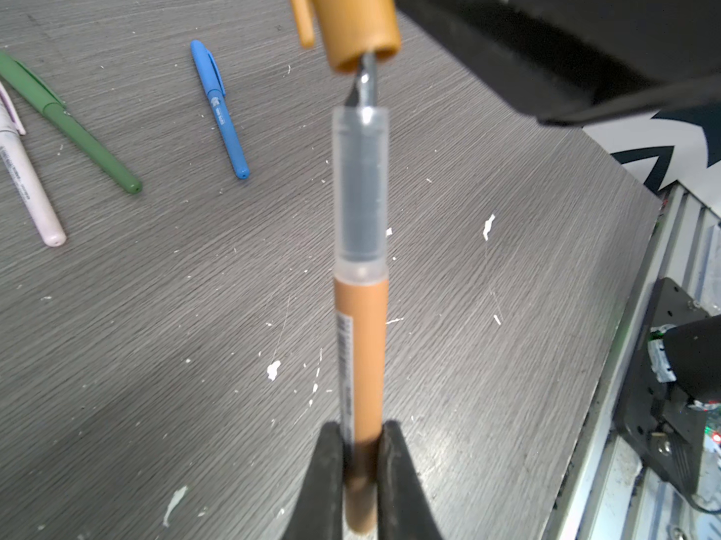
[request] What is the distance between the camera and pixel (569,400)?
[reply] 27.5 cm.
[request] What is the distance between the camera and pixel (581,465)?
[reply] 25.5 cm.
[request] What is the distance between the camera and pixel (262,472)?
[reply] 18.8 cm.
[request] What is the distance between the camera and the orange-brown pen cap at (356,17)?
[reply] 5.1 cm.
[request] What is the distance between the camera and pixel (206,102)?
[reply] 27.5 cm.
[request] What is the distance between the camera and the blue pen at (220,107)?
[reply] 26.5 cm.
